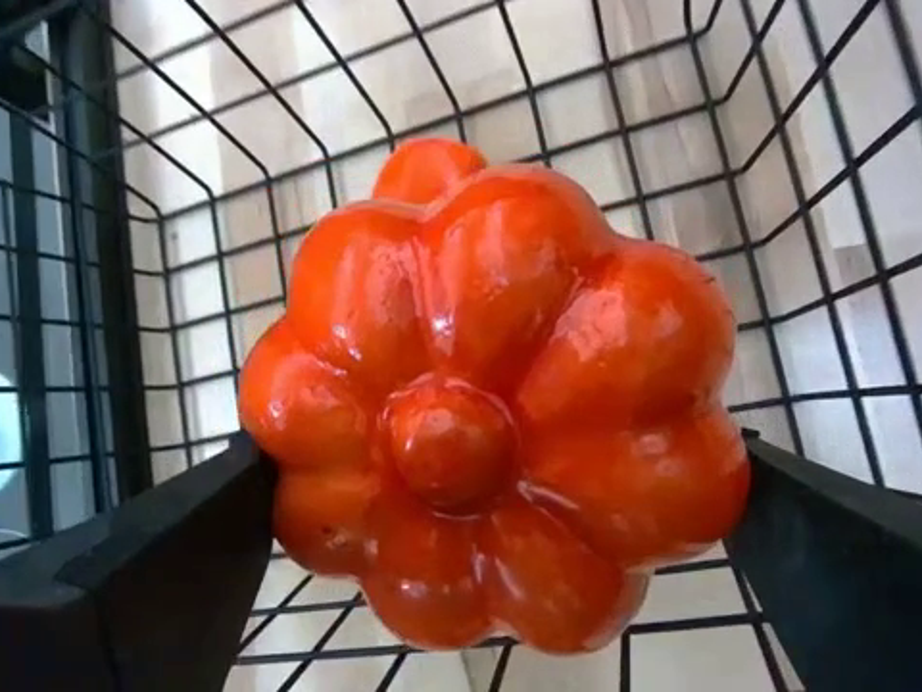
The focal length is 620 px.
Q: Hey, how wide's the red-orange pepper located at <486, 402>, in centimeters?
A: 7.1
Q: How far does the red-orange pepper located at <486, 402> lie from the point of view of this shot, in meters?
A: 0.086
